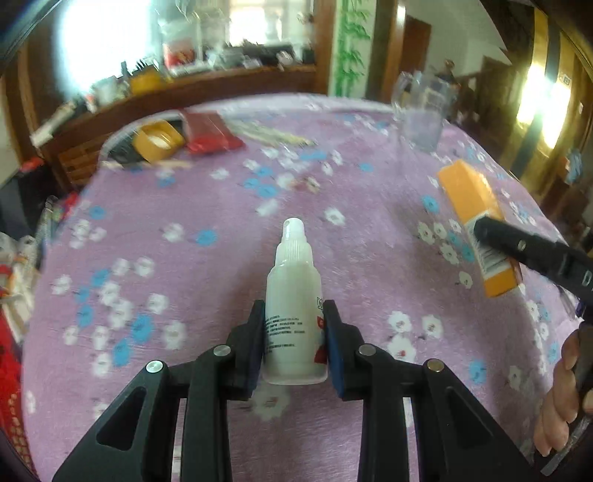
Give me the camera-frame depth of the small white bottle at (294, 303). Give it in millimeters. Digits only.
102
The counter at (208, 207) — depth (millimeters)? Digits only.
221
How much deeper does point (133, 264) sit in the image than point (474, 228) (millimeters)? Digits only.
51
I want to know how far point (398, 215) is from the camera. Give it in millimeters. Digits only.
226
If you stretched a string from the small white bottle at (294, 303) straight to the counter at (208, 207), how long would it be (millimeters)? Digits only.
164
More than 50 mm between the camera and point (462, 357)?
Yes.
